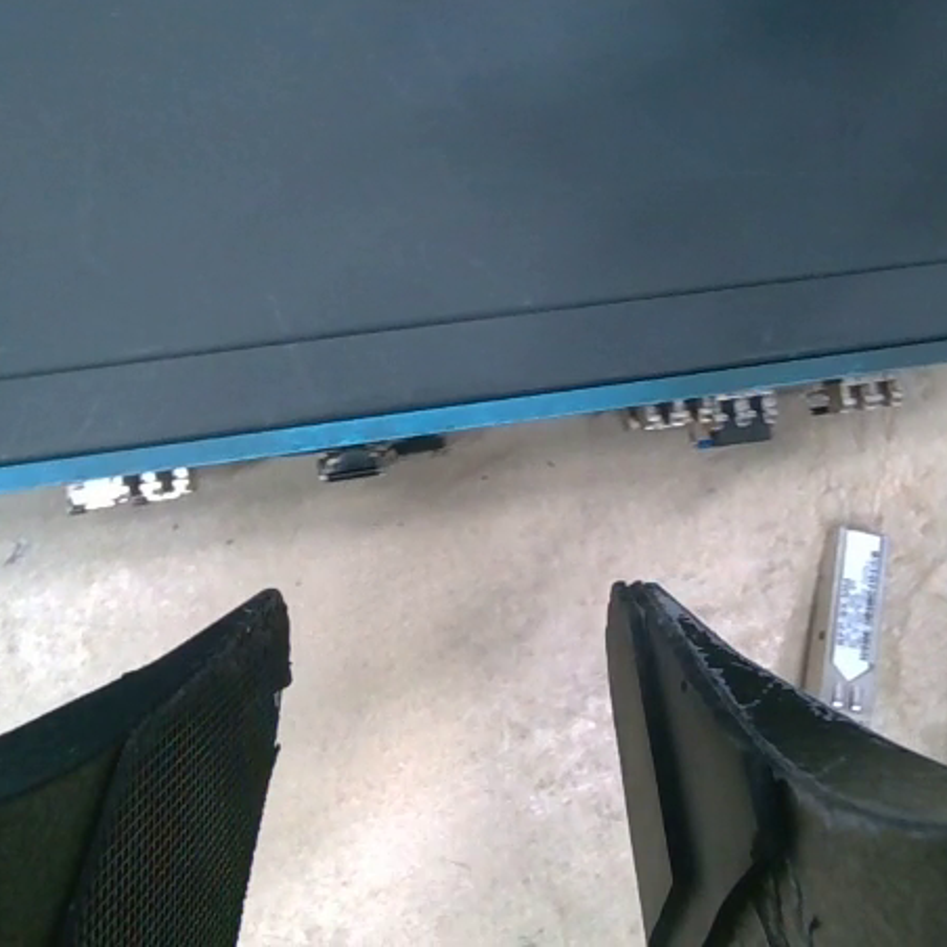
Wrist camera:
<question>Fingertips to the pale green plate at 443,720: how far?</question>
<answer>No pale green plate visible.</answer>
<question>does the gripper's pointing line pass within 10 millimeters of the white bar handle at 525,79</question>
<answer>No white bar handle in view.</answer>
